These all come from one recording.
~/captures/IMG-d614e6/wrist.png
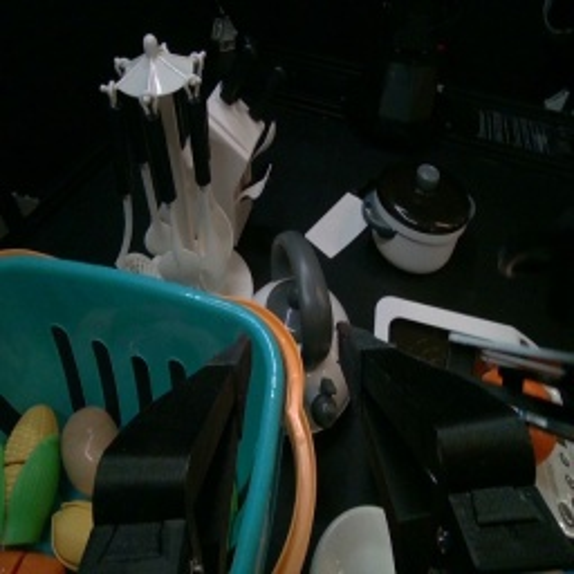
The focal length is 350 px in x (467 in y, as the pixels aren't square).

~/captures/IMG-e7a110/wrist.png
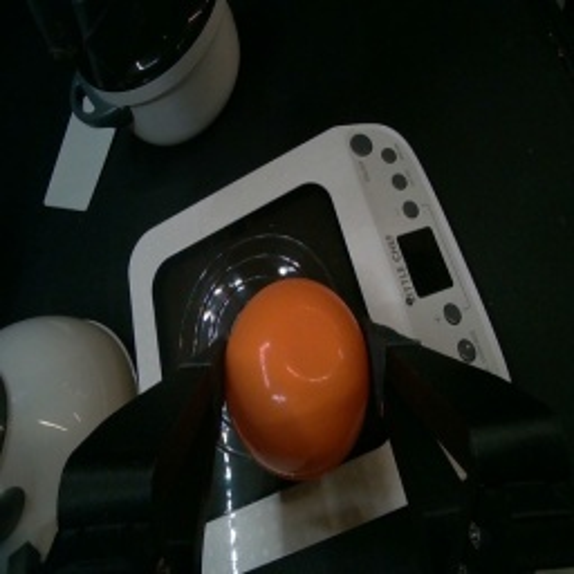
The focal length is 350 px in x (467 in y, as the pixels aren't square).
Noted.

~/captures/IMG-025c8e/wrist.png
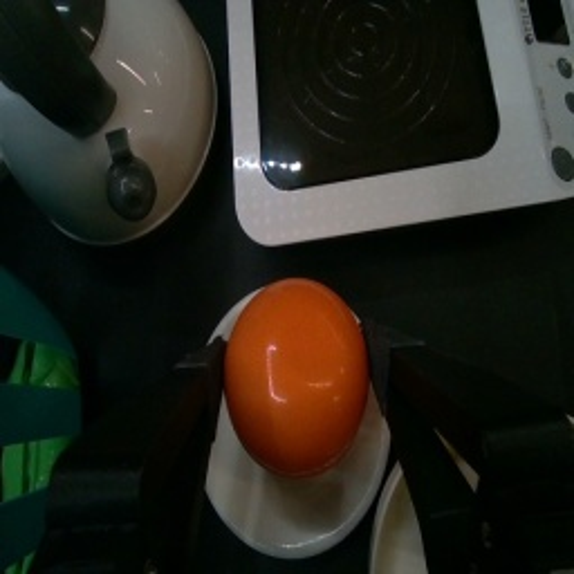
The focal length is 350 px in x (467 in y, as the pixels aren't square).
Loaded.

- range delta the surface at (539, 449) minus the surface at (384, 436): -0.09 metres
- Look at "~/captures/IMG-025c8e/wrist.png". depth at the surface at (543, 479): 0.07 metres
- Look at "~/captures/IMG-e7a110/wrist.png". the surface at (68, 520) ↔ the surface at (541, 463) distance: 0.10 metres
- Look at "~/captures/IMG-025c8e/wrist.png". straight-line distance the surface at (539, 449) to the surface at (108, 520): 0.09 metres
